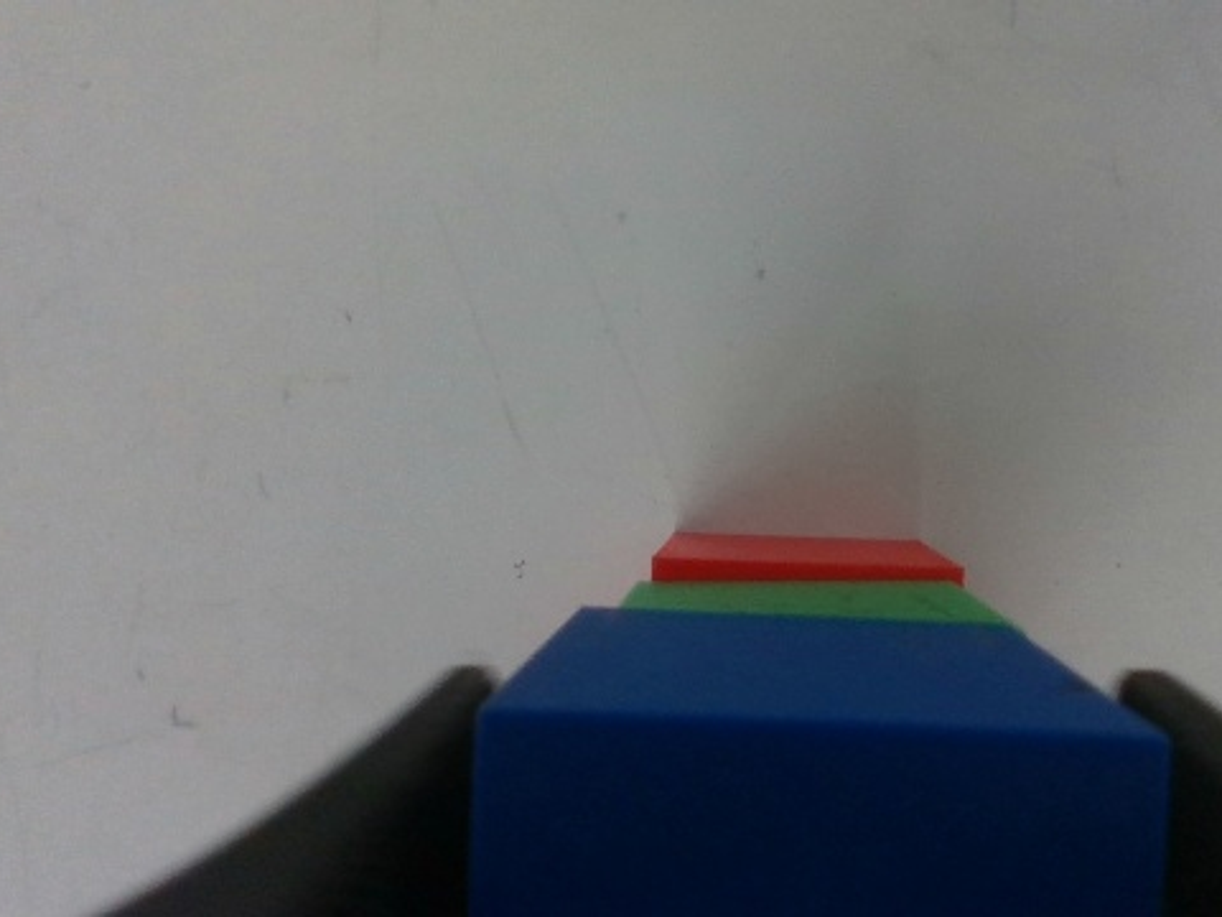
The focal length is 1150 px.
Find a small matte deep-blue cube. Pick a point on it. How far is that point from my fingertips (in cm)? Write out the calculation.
Where the fingertips would meet: at (787, 774), depth ≈ 11.9 cm
Small matte deep-blue cube: at (742, 765), depth ≈ 9.5 cm
Ahead = object depth - fingertip depth = 9.5 - 11.9 = -2.4 cm
Right of the fingertips ≈ -0.5 cm
Down from the fingertips ≈ -0.7 cm
Total distance = sqrt(ahead^2 + right^2 + down^2) = sqrt((-2.4)^2 + (-0.5)^2 + (-0.7)^2) = 2.5 cm
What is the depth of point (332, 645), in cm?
22.3
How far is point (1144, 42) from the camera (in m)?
0.23
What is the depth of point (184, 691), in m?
0.22
